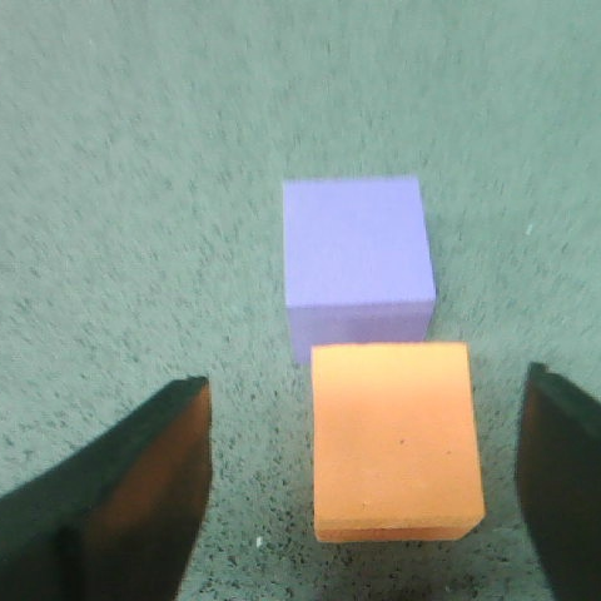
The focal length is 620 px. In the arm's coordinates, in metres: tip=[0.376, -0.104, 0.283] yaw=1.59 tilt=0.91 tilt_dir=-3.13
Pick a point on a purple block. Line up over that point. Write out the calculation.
Purple block: pixel (357, 262)
Going straight down, the gripper lands at: (343, 546)
Offset right in the image ≈ 0.002 m
Offset up in the image ≈ 0.102 m
Image right, in the arm's axes = (cos(yaw), sin(yaw)) = (cos(1.59), sin(1.59)) = (-0.019, 1.000)
Image up, in the arm's axes = (-sin(yaw), cos(yaw)) = (-1.000, -0.019)
Move = offset right × image right + offset up × image up = 0.002 × (-0.019, 1.000) + 0.102 × (-1.000, -0.019) = (-0.102, 0.000) m
New position = tip + move = (0.376, -0.104) + (-0.102, 0.000) = (0.274, -0.104) m
Distance to move = √((-0.102)² + 0.000²) = 0.102 m
Already lined up (within 0.02 m)? 0.102 ≥ 0.02, so no
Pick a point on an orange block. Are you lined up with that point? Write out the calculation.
Orange block: pixel (396, 450)
Going straight down, the gripper lands at: (343, 546)
Offset right in the image ≈ 0.018 m
Offset up in the image ≈ 0.028 m
Image right, in the arm's axes = (cos(yaw), sin(yaw)) = (cos(1.59), sin(1.59)) = (-0.019, 1.000)
Image up, in the arm's axes = (-sin(yaw), cos(yaw)) = (-1.000, -0.019)
Move = offset right × image right + offset up × image up = 0.018 × (-0.019, 1.000) + 0.028 × (-1.000, -0.019) = (-0.028, 0.017) m
New position = tip + move = (0.376, -0.104) + (-0.028, 0.017) = (0.348, -0.087) m
Distance to move = √((-0.028)² + 0.017²) = 0.033 m
Lined up (within 0.02 m)? 0.033 ≥ 0.02, so no
